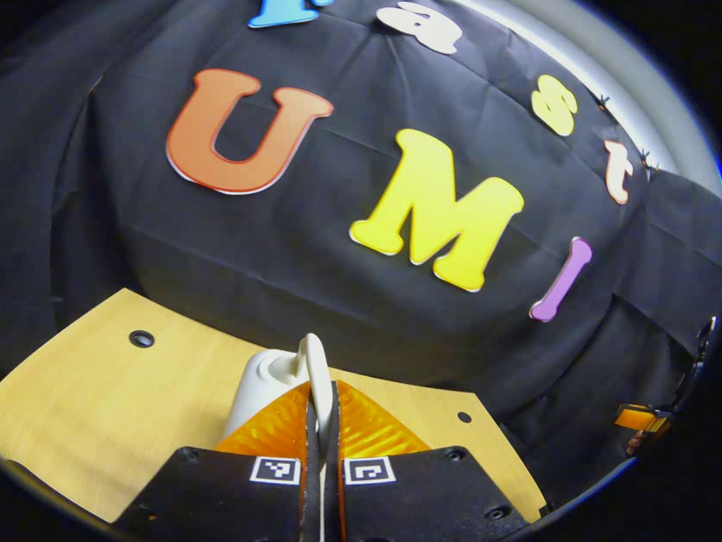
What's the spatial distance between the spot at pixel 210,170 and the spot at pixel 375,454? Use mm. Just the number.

538

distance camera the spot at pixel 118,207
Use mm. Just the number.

397

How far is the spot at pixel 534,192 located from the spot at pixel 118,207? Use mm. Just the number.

951

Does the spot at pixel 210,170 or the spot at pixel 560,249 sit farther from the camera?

spot at pixel 560,249

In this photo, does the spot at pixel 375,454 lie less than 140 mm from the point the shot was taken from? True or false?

True

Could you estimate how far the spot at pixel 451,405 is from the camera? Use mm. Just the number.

681

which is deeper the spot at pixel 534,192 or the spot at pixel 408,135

spot at pixel 534,192

